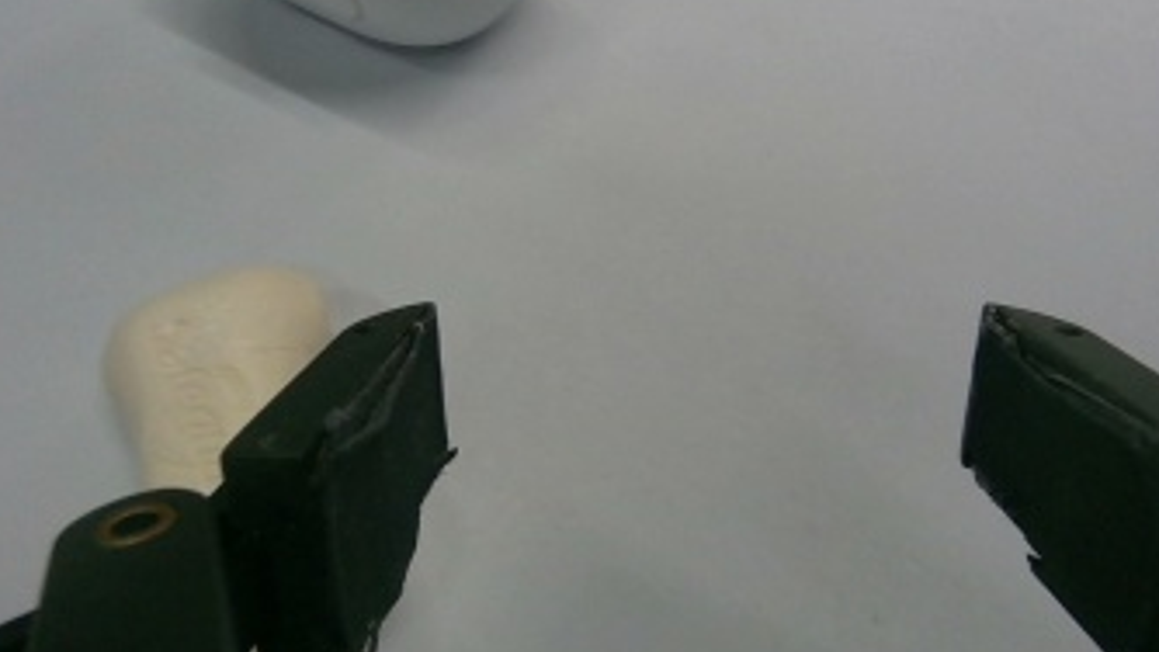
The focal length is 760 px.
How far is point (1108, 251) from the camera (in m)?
0.229
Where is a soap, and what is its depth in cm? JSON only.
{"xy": [209, 348], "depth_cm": 16.6}
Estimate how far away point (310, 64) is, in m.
0.262
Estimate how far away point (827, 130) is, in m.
0.252
